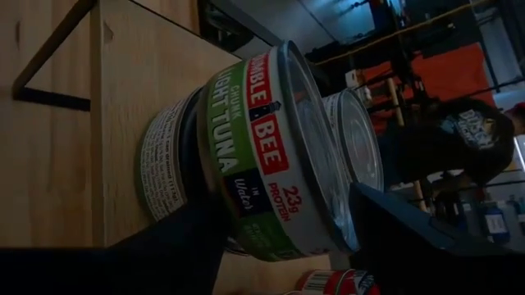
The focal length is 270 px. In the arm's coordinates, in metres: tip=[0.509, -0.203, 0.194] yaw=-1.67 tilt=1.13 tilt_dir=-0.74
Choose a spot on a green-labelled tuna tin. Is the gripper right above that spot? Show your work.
Green-labelled tuna tin: at (262, 156)
Going straight down, the gripper lands at: (87, 235)
Offset right in the picture ≈ -0.030 m, ignoring height (the point only appears right of the landing spot because of the viewpoint)
Offset up in the picture ≈ 0.004 m
Picture right, in the arm's axes = (cos(yaw), sin(yaw)) = (cos(-1.67), sin(-1.67)) = (-0.099, -0.995)
Picture up, in the arm's axes = (-sin(yaw), cos(yaw)) = (0.995, -0.099)
Move = offset right * picture right + offset up * picture up = -0.030 * (-0.099, -0.995) + 0.004 * (0.995, -0.099) = (0.007, 0.029) m
Goal = tip + move = (0.509, -0.203) + (0.007, 0.029) = (0.516, -0.174) m
Distance to move = sqrt(0.007^2 + 0.029^2) = 0.030 m
Lined up (within 0.02 m)? 0.030 >= 0.02, so no
